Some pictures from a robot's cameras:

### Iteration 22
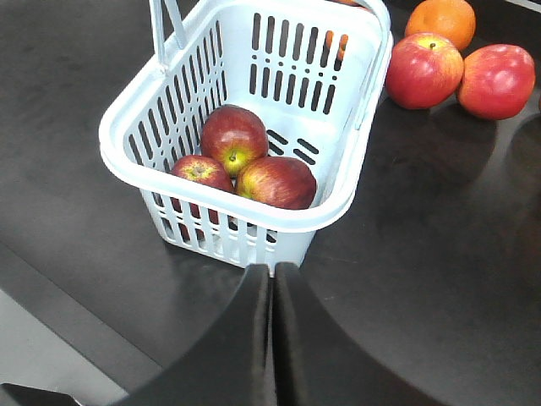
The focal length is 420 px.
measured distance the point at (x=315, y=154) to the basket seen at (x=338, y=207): 22.9 centimetres
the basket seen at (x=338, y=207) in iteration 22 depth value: 27.2 centimetres

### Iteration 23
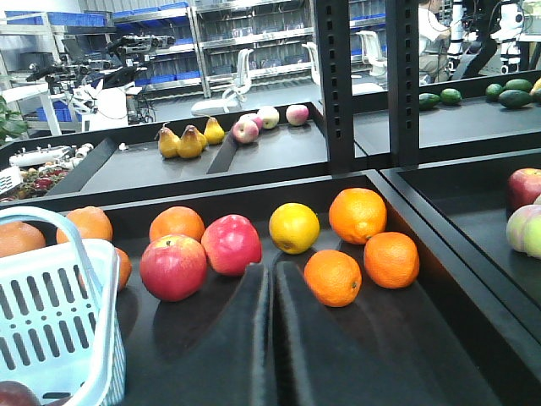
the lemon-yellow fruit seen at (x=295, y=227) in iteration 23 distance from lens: 64.3 centimetres
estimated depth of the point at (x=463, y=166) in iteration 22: 50.5 centimetres
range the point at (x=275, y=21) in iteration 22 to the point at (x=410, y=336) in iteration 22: 33.6 centimetres
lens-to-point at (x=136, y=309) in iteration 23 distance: 59.4 centimetres
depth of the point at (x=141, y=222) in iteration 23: 80.5 centimetres
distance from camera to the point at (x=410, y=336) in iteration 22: 37.4 centimetres
